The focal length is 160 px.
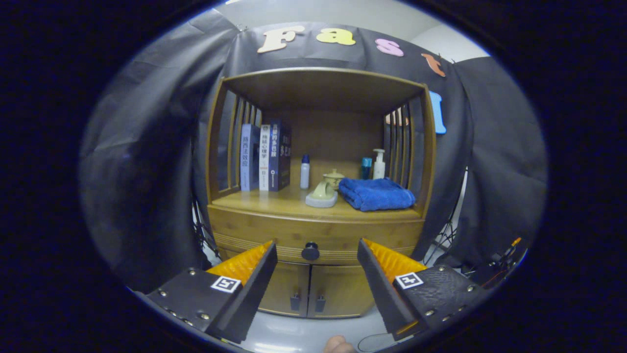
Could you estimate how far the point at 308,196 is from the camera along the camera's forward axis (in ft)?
1.294

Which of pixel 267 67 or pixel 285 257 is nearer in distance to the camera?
pixel 285 257

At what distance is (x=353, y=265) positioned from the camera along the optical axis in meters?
0.331

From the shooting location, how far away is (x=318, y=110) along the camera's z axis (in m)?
0.617

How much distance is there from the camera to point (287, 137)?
578 mm

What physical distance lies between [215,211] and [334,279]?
35.4 centimetres

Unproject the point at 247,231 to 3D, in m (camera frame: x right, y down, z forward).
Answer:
(-0.159, 0.125, 0.325)

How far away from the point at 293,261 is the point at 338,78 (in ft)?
1.719

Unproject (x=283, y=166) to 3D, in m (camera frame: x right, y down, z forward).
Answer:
(-0.120, -0.068, 0.560)

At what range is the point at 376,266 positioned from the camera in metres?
0.091

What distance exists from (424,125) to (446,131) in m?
0.576

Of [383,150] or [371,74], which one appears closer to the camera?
[371,74]

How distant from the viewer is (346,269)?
1.091ft

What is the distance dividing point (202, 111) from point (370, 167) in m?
0.838

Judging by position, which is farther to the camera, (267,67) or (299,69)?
(267,67)

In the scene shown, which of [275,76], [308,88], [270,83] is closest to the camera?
[275,76]

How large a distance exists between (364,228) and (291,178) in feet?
1.443

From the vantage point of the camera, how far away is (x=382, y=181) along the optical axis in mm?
474

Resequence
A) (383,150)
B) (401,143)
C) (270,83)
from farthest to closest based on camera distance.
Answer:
(383,150), (401,143), (270,83)

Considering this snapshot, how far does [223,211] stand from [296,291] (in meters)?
0.332

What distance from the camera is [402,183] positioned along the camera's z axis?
17.59 inches

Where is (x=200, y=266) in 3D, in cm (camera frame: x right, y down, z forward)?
(-61.2, 50.2, 55.6)

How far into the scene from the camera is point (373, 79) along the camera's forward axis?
0.971 ft
